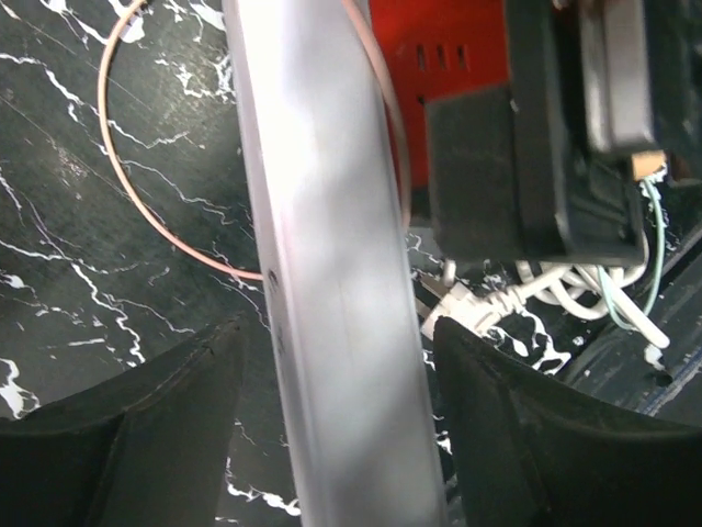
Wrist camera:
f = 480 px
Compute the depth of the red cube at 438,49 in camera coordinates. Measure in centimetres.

Its depth is about 13 centimetres.

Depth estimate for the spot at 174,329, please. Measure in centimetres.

The camera is 25 centimetres from the spot at 174,329.

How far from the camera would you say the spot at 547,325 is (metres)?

Roughly 0.31 metres.

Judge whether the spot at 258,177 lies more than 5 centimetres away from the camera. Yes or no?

Yes

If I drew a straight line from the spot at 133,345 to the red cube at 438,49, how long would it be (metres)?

0.21 metres or so.

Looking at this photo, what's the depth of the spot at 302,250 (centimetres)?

About 10 centimetres.

